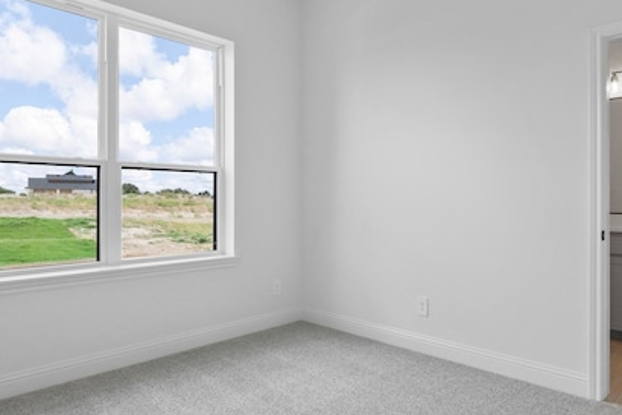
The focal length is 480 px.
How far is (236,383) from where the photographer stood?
2.83m

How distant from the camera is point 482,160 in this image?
9.74 ft

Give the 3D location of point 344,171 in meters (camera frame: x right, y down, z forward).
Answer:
(0.28, -0.30, 3.86)

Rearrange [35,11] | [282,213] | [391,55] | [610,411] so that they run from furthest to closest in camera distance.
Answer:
[282,213] > [391,55] > [35,11] > [610,411]

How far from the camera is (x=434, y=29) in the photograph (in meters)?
3.21

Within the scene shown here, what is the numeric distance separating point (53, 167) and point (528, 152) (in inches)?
113

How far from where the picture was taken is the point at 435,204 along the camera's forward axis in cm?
324

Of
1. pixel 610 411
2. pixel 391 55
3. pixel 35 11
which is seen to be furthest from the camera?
pixel 391 55

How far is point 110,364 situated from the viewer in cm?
310

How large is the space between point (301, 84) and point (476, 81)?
1.69m

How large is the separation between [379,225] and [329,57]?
149 centimetres

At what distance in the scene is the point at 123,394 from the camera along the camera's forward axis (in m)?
2.72

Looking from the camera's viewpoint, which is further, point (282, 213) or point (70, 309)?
point (282, 213)

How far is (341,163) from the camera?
3884 mm

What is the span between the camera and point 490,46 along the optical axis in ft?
9.57

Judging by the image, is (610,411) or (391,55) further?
(391,55)

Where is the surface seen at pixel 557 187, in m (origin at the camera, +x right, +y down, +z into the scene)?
(1.40, -0.11, 2.64)

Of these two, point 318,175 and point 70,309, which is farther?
point 318,175

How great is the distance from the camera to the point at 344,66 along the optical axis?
12.6 feet

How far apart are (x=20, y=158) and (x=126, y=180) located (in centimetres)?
64

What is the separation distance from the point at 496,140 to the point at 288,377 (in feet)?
6.36

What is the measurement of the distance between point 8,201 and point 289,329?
2.20 metres

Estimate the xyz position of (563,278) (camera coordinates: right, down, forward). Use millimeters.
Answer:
(1429, 403, 2632)
